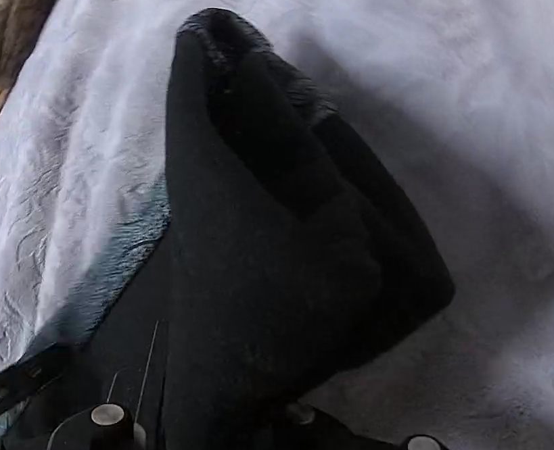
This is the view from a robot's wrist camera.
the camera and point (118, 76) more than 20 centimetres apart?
yes
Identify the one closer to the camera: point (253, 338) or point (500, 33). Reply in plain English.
It's point (253, 338).
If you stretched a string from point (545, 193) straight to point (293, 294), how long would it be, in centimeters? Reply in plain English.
They're about 8.0 centimetres apart.
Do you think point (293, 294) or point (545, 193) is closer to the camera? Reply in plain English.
Point (293, 294) is nearer the lens.
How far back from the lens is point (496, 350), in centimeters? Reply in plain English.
I'd say 10.5 centimetres.
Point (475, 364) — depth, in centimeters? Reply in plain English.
About 10.8 centimetres from the camera.
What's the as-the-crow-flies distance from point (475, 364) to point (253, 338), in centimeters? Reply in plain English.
About 7.3 centimetres apart.
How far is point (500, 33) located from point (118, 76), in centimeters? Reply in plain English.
Around 22.2 centimetres, point to point.
